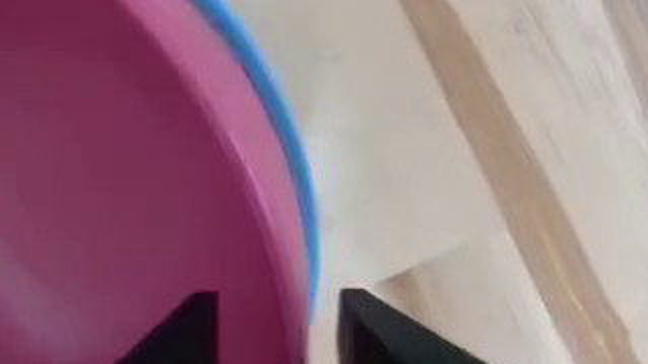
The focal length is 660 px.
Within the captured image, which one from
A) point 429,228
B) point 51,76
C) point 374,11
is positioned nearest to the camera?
point 51,76

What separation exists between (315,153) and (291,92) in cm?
1.9

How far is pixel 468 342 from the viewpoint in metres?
0.211

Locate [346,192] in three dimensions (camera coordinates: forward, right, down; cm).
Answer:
(19.2, 0.6, 0.3)

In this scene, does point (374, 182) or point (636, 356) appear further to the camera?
point (636, 356)

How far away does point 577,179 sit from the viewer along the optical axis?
0.193 metres

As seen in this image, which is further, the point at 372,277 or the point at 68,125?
the point at 372,277

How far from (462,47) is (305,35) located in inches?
1.59

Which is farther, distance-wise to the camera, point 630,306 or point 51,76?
point 630,306

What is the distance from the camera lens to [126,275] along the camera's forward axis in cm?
15.3

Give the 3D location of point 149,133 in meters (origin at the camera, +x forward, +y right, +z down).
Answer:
(0.141, -0.039, -0.011)

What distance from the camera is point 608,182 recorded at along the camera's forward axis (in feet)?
0.634

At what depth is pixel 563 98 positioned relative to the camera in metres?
0.184

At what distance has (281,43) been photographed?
6.93 inches

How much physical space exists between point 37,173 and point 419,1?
105 millimetres

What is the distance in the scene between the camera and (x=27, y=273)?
0.159m

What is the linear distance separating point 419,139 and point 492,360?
7.7 centimetres

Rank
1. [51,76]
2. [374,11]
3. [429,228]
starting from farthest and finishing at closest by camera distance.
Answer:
1. [429,228]
2. [374,11]
3. [51,76]

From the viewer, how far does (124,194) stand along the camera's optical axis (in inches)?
5.90

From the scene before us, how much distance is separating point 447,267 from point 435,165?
0.107ft

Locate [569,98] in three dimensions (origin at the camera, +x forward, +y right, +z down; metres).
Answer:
(0.184, 0.063, -0.022)

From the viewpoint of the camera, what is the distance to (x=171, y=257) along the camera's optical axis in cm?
14.7
